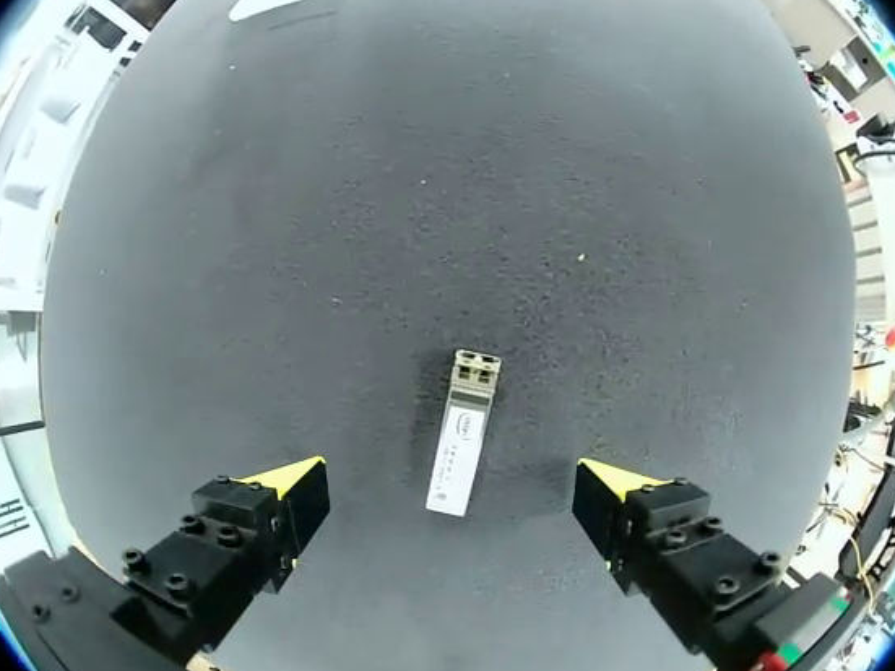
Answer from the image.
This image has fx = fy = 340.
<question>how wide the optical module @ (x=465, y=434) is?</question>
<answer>1.4 centimetres.</answer>
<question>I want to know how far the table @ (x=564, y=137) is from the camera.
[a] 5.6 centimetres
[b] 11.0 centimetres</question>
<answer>[b] 11.0 centimetres</answer>
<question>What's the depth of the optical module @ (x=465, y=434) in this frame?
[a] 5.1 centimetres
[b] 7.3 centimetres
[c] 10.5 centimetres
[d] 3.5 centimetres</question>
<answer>[c] 10.5 centimetres</answer>
